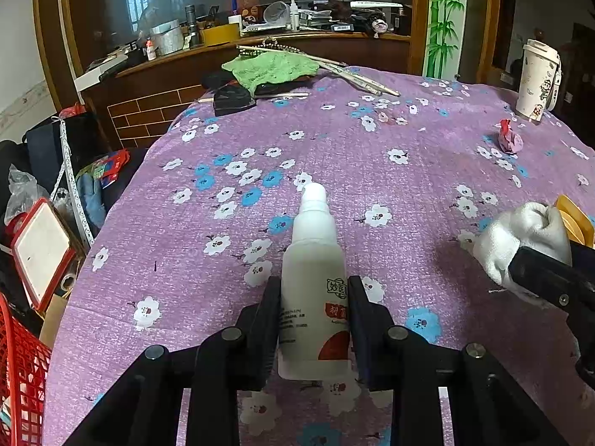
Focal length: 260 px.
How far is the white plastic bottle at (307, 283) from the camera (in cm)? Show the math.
Real size ≈ 2.8 cm
Edges: (281, 286), (346, 281)
Apparent size = √((346 − 281)² + (286 − 281)²) = 65 px
Distance = focal length × real size / apparent size = 260 × 2.8 / 65 = 11.2 cm
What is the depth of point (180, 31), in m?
0.604
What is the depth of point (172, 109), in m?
0.697
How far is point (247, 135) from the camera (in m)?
0.312
